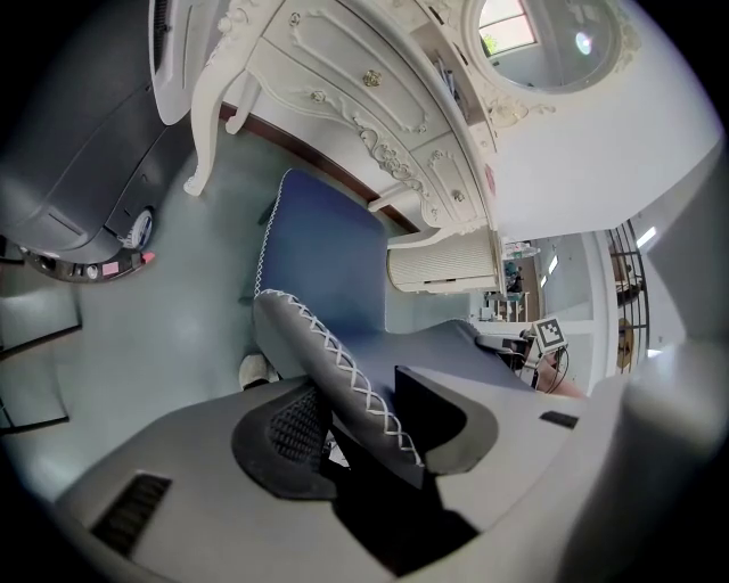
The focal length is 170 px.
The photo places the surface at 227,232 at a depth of 569 millimetres.
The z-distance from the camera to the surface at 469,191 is 440 millimetres.
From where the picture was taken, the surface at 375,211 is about 1201 millimetres away.
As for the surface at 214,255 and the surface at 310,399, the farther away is the surface at 214,255.
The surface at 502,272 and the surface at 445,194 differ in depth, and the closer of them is the surface at 445,194.
